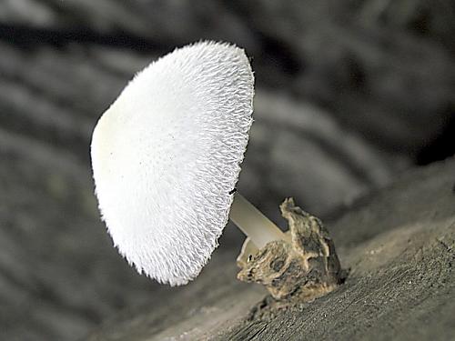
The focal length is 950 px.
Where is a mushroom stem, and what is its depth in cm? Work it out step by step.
Location: (254, 223)
Edges: (232, 203), (288, 239)
Size in the image = sqrt((288 - 232)^2 + (239 - 203)^2) = 67 px
Actual size ≈ 2.3 cm
Distance = focal length * actual size / size in the image = 950 * 2.3 / 67 = 32.6 cm
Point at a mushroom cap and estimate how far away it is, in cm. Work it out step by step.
Location: (175, 158)
Edges: (144, 271), (206, 42)
Size in the image = sqrt((206 - 144)^2 + (271 - 42)^2) = 237 px
Actual size ≈ 7.7 cm
Distance = focal length * actual size / size in the image = 950 * 7.7 / 237 = 30.9 cm
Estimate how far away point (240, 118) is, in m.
0.300
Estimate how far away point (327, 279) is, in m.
0.326
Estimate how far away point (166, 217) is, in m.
0.304
